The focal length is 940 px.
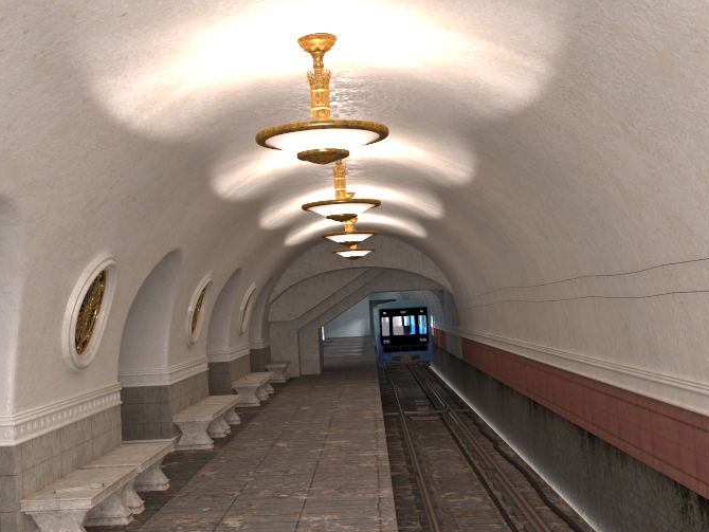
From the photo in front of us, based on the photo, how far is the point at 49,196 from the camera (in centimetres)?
713

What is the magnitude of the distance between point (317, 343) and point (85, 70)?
2300cm

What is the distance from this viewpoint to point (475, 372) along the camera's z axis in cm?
2473

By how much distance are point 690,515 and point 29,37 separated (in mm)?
6638

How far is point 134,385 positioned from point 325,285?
13.8 metres

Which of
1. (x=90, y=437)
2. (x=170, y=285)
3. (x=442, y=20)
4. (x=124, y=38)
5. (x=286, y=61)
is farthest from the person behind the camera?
(x=170, y=285)

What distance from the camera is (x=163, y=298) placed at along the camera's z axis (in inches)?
532

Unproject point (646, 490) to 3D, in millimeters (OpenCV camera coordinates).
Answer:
(2948, 2271, 9592)

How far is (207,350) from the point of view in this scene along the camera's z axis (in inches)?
774

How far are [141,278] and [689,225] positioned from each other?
6656 mm

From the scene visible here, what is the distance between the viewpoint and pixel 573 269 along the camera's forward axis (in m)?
10.9

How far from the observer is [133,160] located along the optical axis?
26.9ft

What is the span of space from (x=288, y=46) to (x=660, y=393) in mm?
4526

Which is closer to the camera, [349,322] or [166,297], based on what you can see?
[166,297]

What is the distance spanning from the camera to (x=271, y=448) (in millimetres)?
13420

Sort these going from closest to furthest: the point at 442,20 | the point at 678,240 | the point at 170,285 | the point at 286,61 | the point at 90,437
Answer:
the point at 442,20 < the point at 678,240 < the point at 286,61 < the point at 90,437 < the point at 170,285

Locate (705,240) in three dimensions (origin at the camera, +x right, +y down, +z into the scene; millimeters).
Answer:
(2438, -176, 6614)

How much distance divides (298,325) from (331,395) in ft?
22.0

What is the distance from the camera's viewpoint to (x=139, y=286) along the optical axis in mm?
11224

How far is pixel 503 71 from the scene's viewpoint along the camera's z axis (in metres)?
7.12

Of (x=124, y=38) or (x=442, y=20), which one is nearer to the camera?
(x=124, y=38)

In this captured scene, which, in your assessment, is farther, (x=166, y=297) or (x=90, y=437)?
(x=166, y=297)

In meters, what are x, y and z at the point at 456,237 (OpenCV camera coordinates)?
(1.96, -0.55, 18.14)
